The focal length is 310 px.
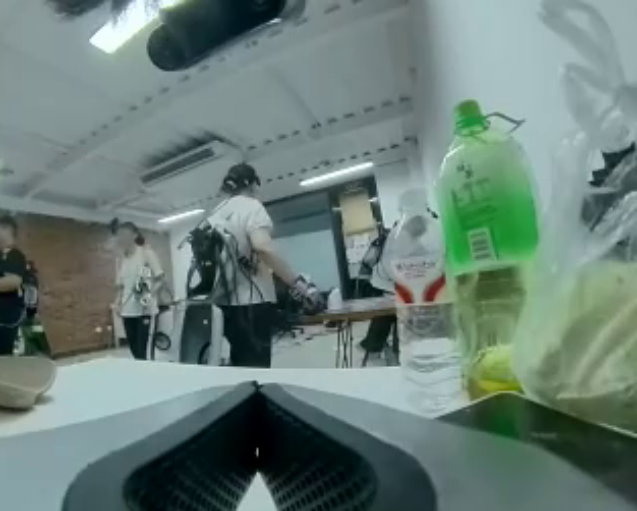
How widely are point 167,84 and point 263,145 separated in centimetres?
187.1

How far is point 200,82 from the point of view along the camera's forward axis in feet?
8.069

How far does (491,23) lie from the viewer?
88.3cm

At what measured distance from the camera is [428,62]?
2158 millimetres

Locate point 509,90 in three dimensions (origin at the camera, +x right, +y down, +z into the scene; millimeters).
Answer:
(702, -565, 960)

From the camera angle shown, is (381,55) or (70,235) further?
(70,235)

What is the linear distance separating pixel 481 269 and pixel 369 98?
391.7cm

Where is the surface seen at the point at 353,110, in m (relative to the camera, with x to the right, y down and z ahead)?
(0.502, -1.887, 3.849)

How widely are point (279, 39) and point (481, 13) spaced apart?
1.847 meters

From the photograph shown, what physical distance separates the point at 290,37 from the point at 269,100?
105.2 cm

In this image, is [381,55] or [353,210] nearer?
[381,55]

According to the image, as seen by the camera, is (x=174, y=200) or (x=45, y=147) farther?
(x=174, y=200)

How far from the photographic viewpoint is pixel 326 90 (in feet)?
10.706

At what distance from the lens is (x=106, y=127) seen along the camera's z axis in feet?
9.209

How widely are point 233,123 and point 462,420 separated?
3.877 meters

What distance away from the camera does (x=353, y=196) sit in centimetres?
479.6

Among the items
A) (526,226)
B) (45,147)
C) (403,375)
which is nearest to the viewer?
(526,226)

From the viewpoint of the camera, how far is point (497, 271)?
0.251 meters

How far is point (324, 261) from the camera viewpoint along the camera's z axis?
4875 mm

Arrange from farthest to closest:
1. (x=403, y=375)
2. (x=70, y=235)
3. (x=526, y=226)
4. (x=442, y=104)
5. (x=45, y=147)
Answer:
1. (x=70, y=235)
2. (x=45, y=147)
3. (x=442, y=104)
4. (x=403, y=375)
5. (x=526, y=226)

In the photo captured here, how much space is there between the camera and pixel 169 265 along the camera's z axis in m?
4.467

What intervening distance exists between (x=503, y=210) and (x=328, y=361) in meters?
3.292

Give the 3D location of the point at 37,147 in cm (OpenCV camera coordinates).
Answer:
(-336.1, -130.3, 263.7)
